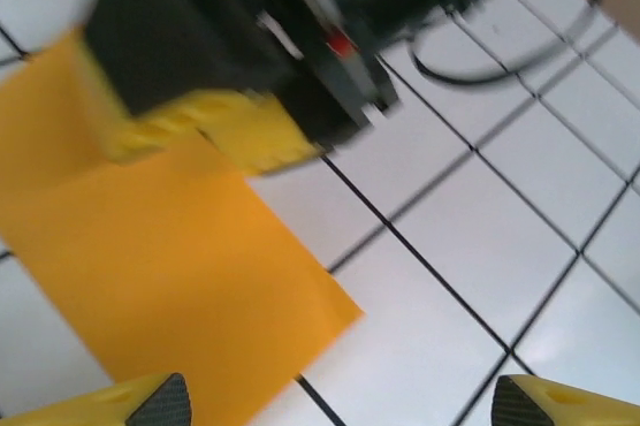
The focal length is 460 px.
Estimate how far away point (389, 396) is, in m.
0.224
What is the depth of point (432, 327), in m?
0.249
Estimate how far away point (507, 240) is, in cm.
29.3
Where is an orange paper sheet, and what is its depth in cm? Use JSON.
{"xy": [170, 269], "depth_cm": 22.0}
